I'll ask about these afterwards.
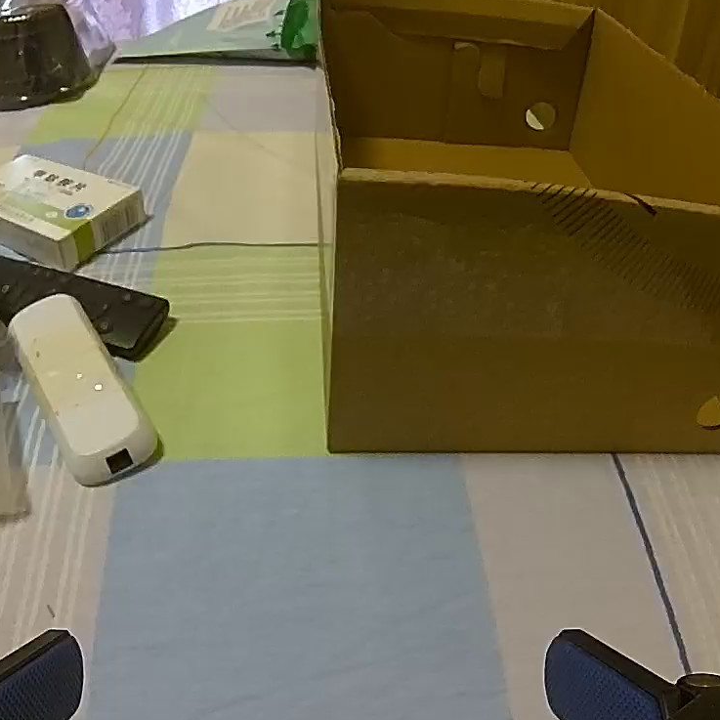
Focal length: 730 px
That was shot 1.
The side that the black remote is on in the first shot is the left.
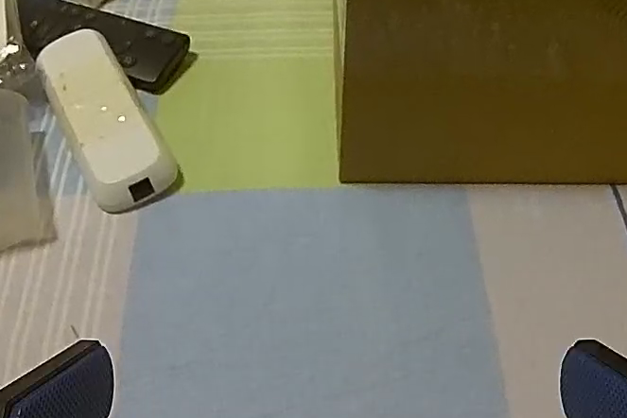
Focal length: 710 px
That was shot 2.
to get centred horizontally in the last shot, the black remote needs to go right.
